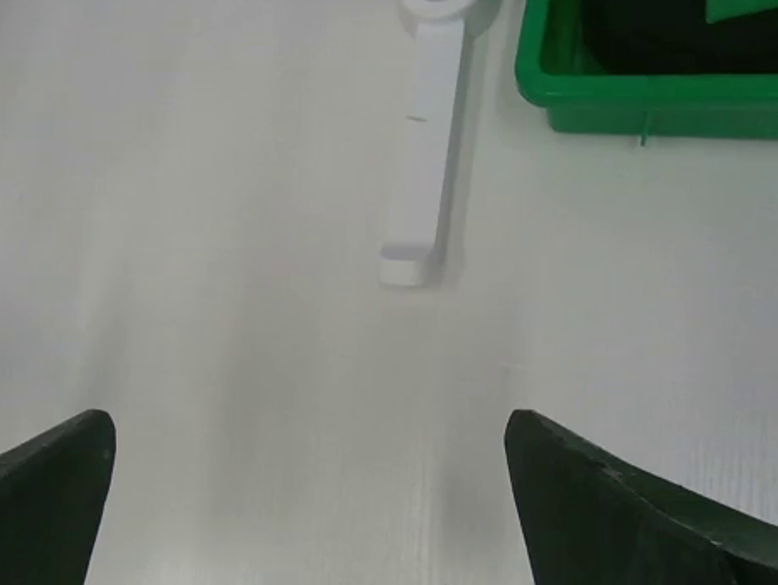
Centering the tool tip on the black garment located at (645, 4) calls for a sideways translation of 14.9 centimetres right.
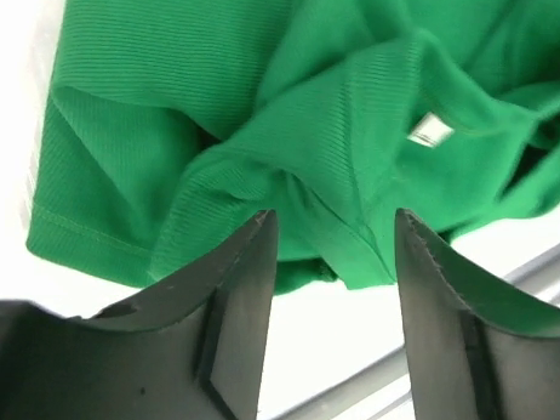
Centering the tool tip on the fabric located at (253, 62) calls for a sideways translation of 3.1 centimetres left.
